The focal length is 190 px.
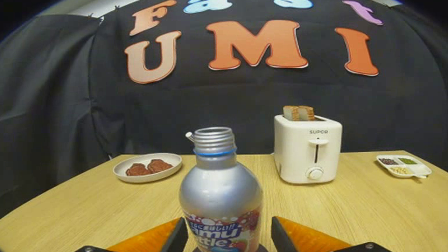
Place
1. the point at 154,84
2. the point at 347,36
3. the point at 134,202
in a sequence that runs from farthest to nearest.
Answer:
the point at 154,84, the point at 347,36, the point at 134,202

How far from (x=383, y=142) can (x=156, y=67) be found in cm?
114.6

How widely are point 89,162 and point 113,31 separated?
94.6 centimetres

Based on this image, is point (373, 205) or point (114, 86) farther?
point (114, 86)

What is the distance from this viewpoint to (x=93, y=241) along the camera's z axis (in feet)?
0.693

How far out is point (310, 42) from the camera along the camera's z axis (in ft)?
2.148

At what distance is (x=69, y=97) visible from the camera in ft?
2.845

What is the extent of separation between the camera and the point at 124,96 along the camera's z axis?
0.971m

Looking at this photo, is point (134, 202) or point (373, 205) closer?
point (373, 205)

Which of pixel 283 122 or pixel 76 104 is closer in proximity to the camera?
pixel 283 122

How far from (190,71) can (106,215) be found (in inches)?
28.65

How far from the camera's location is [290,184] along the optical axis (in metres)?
0.393

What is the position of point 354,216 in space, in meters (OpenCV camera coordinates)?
(0.221, 0.160, 0.226)

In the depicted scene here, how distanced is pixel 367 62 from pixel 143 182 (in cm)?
97.7

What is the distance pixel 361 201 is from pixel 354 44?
0.724 m

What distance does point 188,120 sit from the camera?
2.891ft

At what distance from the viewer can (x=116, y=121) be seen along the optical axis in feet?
3.323

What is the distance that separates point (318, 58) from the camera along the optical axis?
0.661 meters

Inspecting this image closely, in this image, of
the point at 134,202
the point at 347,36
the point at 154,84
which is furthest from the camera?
the point at 154,84

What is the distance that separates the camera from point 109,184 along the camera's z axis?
46.1cm

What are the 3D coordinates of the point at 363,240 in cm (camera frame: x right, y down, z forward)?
(19.7, 17.0, 16.2)

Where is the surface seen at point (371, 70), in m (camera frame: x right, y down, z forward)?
(0.619, -0.308, 0.598)

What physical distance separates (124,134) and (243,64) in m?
0.795
